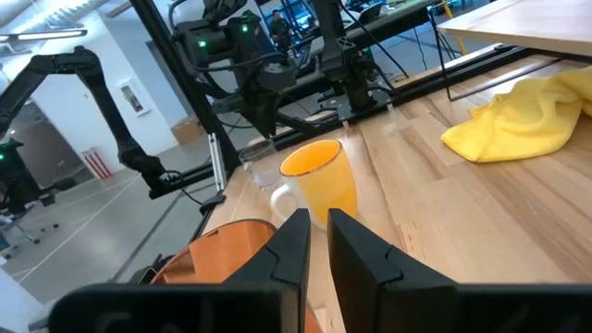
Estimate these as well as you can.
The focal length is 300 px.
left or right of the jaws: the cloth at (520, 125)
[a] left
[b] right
b
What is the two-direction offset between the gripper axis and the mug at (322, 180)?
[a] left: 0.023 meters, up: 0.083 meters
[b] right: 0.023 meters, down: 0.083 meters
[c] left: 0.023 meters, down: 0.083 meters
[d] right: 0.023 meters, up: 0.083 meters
b
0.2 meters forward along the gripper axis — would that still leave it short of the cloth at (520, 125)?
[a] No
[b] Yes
b
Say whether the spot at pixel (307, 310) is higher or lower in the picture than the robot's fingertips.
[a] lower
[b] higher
a
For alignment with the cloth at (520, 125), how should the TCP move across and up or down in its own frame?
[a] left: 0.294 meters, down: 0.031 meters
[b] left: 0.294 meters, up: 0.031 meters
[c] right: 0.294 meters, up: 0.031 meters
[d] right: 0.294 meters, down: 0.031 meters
d
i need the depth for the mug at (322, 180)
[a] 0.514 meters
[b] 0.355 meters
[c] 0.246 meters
b
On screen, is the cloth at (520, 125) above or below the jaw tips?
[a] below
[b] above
b
